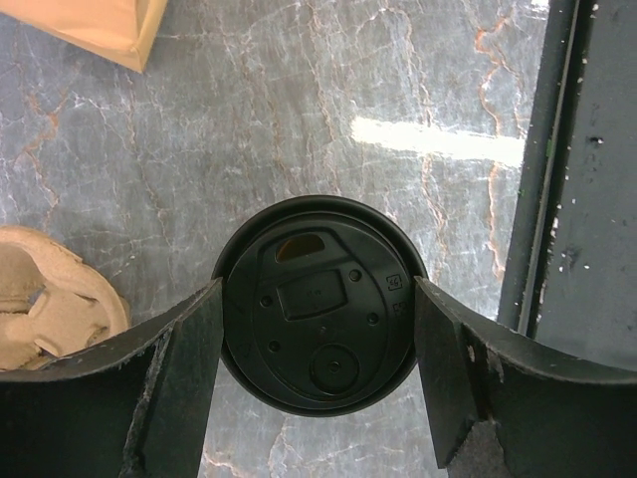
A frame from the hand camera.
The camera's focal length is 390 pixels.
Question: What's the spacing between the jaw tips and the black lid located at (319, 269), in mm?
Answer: About 10 millimeters.

